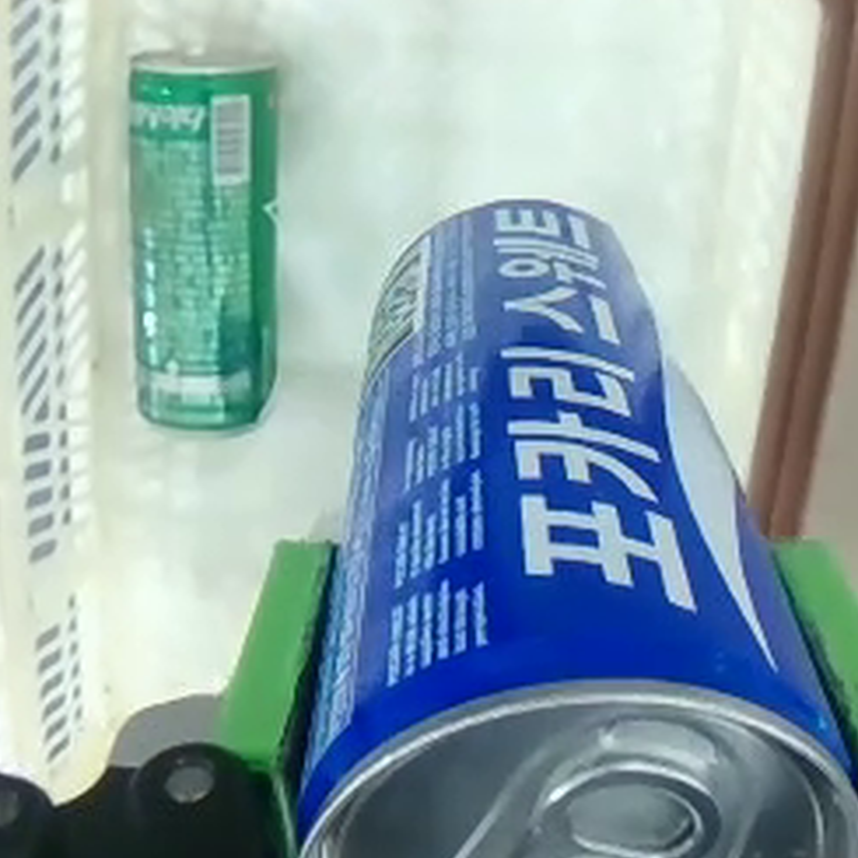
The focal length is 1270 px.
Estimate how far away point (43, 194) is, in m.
0.42
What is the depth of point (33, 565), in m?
0.44
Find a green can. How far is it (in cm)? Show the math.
Location: (204, 106)
Edge pixels: (134, 241), (274, 241)
Apparent size = 274 − 134 = 140 px
True size ≈ 4.7 cm
Depth = focal length × true size ÷ apparent size = 1270 × 4.7 ÷ 140 = 42.6 cm
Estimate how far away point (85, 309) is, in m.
0.47
